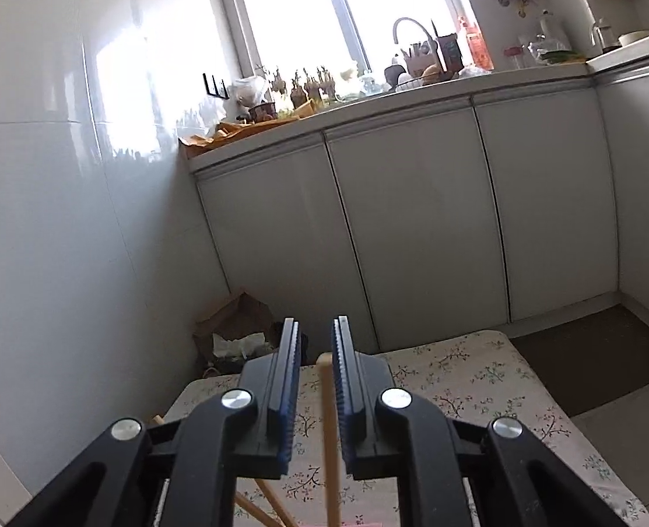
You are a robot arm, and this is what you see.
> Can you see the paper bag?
yes
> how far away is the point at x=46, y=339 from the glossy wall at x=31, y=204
around 22.0 cm
